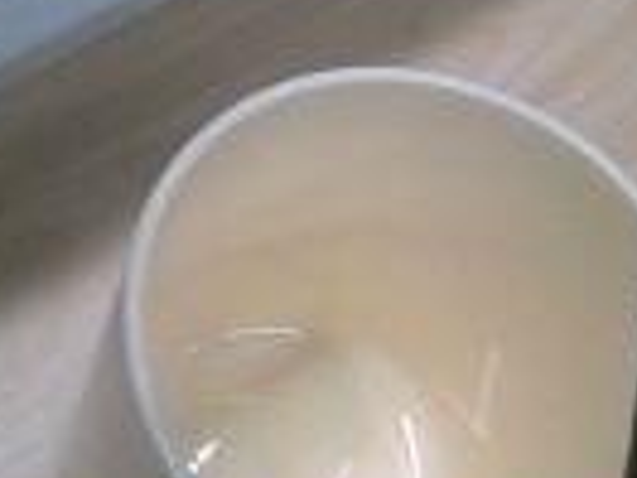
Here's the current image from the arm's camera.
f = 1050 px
* **sensor-to-mug at [369, 388] distance:** 23 centimetres
* **more distant: the point at [190, 422] or the point at [412, 127]:** The point at [190, 422]
* **closer: the point at [36, 456] or the point at [127, 325]:** The point at [127, 325]
* **depth reading for the point at [595, 374]:** 18 centimetres
* **Euclidean the mug at [369, 388]–the point at [595, 374]:** 7 centimetres
